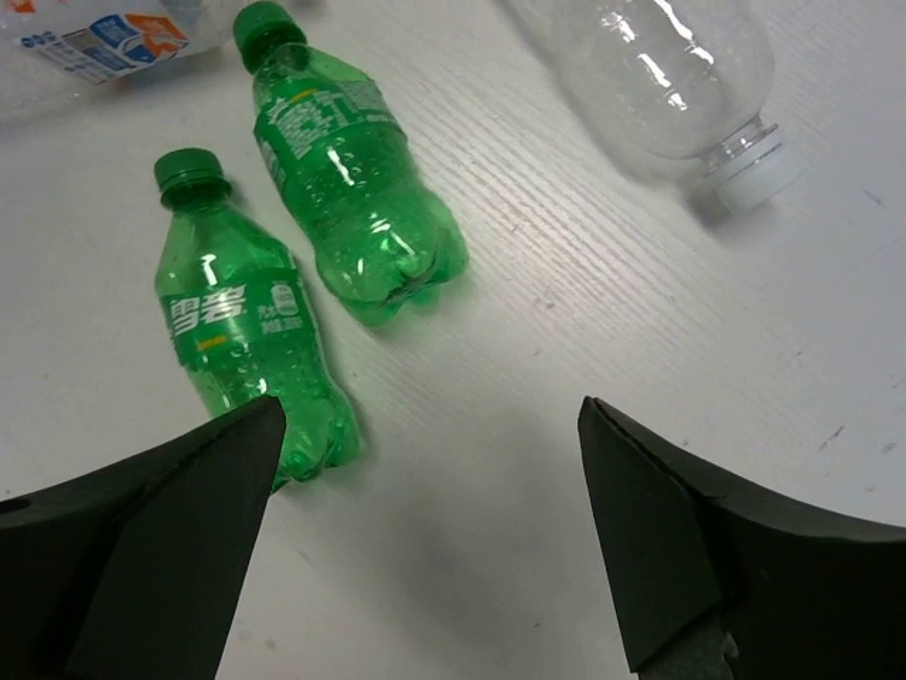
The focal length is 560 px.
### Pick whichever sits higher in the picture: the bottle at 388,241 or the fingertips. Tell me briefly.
In the picture, the bottle at 388,241 appears higher than the fingertips.

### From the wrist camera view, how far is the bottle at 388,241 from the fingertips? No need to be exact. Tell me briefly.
The straight-line distance between the gripper tips and the bottle at 388,241 is 90 mm.

